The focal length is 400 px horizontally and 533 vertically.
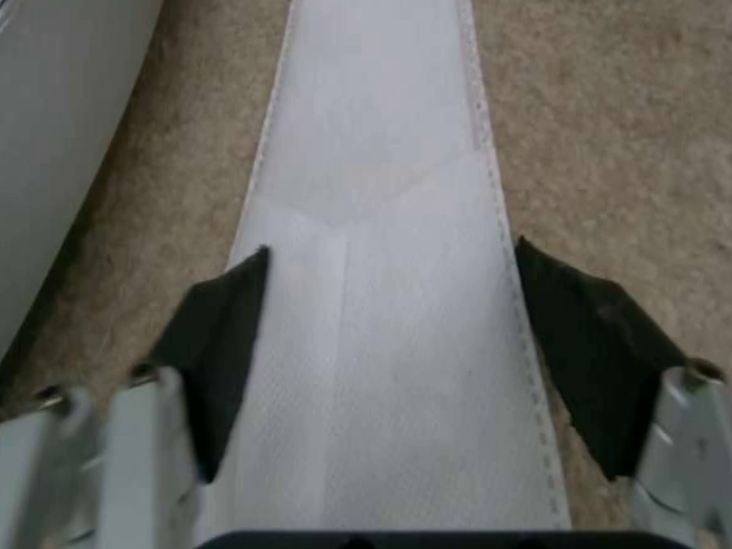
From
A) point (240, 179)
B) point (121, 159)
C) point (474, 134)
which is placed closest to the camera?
point (474, 134)

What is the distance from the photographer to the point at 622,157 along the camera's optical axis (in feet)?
0.415

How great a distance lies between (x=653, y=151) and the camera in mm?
125

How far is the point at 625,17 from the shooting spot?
14.7cm

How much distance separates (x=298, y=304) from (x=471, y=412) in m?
0.061

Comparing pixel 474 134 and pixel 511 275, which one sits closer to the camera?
pixel 511 275

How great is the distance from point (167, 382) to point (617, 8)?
0.177 metres

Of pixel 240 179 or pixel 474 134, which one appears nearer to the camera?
pixel 474 134

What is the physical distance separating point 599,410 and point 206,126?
0.578ft

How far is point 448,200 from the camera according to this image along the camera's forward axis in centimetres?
13.4

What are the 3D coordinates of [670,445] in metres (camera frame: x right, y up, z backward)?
(0.058, -0.025, -0.076)

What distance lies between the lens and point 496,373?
0.361ft

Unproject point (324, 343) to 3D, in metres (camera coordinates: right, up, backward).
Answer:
(-0.013, -0.016, -0.126)

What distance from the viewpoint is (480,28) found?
162 millimetres

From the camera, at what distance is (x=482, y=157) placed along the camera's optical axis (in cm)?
13.7

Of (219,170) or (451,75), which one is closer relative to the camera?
(451,75)

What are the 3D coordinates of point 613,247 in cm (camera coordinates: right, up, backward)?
(7.3, 0.6, -11.7)

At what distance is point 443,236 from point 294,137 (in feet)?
0.234

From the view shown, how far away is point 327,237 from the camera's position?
140 mm

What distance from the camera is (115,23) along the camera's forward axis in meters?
0.150

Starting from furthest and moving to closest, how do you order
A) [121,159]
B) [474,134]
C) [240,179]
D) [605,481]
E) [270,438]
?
[121,159] → [240,179] → [474,134] → [270,438] → [605,481]

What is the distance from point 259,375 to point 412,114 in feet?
0.292

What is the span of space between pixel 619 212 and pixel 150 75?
224 millimetres
